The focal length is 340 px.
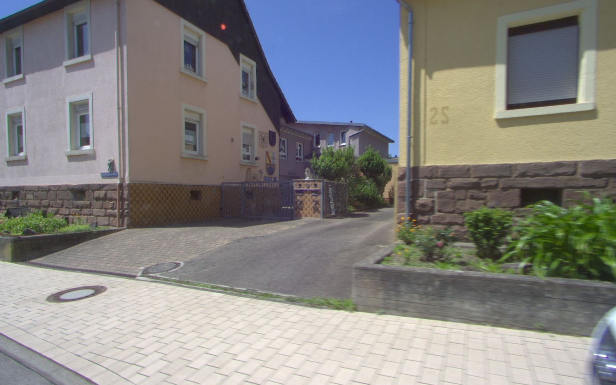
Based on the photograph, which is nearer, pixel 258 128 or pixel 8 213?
pixel 8 213

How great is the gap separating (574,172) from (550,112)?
1.00 meters

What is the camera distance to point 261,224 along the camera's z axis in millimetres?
10848

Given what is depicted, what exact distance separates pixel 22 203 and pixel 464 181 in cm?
1490

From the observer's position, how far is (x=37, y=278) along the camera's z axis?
6096mm

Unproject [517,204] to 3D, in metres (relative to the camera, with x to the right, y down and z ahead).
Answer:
(3.55, 0.21, 5.89)

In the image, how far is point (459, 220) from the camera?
20.6 ft

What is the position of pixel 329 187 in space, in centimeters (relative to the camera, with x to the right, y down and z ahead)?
(78, -16, 1232)

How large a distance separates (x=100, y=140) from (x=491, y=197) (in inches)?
433

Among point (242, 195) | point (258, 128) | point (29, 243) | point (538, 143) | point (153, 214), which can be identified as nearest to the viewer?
point (538, 143)

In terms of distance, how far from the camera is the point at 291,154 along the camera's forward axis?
25940mm

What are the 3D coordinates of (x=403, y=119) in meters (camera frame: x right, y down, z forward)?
(1.85, -1.37, 6.74)

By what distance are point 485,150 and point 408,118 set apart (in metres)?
1.48

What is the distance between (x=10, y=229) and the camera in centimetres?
873

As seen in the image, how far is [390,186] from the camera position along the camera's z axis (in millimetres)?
22279

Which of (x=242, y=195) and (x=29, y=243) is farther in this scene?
(x=242, y=195)

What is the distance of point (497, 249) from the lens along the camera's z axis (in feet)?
16.1

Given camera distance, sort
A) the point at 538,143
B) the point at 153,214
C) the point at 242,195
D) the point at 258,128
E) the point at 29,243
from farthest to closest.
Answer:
1. the point at 258,128
2. the point at 242,195
3. the point at 153,214
4. the point at 29,243
5. the point at 538,143

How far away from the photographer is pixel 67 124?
1159 cm

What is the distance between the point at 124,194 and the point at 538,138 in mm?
10357

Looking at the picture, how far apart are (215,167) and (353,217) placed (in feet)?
18.9

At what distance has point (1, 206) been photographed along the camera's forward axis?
13.4 meters

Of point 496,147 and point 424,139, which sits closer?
point 496,147
